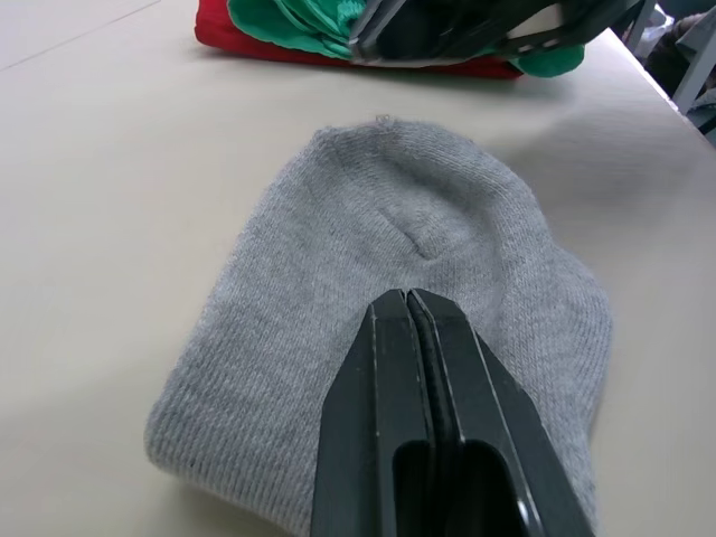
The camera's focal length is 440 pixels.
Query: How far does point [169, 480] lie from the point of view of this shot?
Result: 7.5 centimeters
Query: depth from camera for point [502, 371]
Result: 6.7 centimeters
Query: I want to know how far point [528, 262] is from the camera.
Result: 10.1 centimeters
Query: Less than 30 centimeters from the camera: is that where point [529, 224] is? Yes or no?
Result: yes
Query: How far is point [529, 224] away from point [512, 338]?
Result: 3.5 centimeters
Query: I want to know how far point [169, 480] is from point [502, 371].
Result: 5.9 centimeters
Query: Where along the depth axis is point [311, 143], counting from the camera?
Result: 12.4 centimeters
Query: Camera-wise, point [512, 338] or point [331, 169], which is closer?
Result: point [512, 338]
